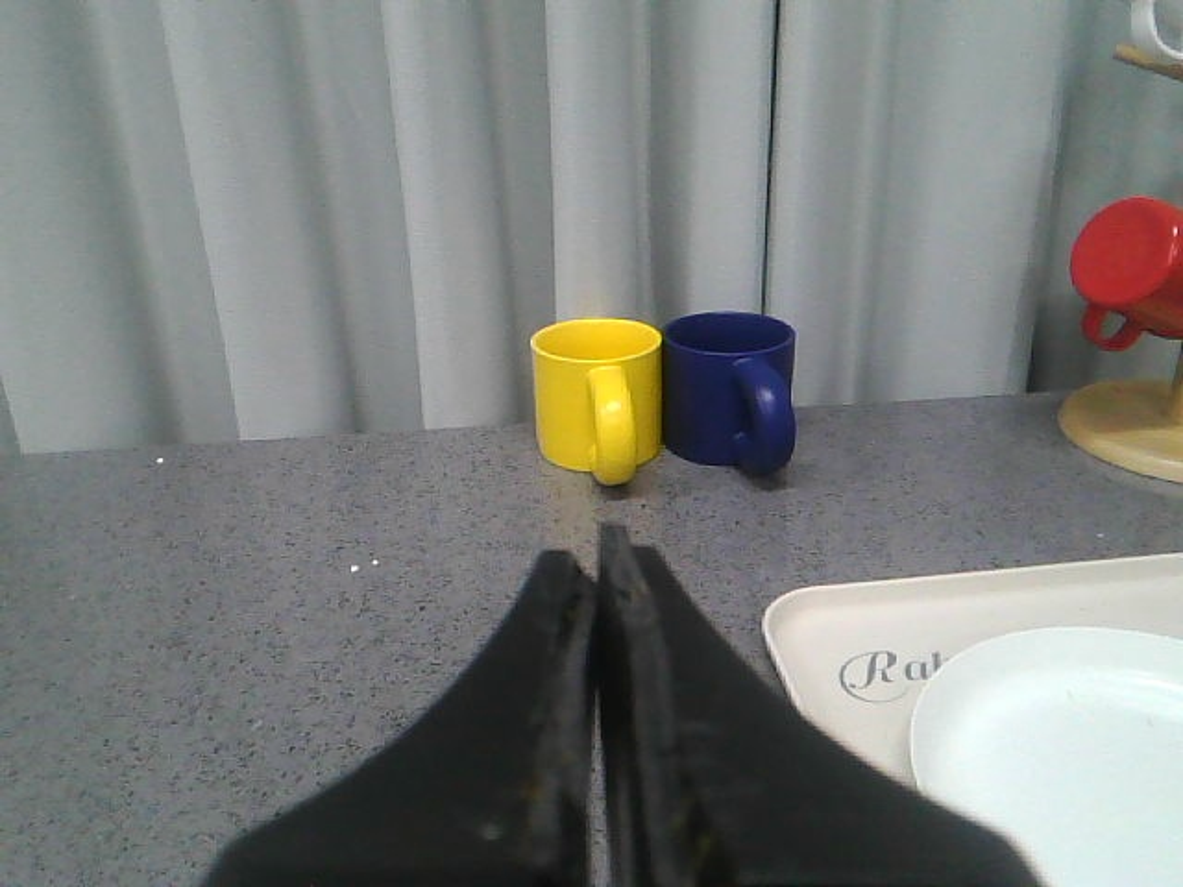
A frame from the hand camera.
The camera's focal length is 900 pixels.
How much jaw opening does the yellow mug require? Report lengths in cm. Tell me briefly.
8.3 cm or so.
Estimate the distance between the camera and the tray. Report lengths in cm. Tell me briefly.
42.7 cm or so.
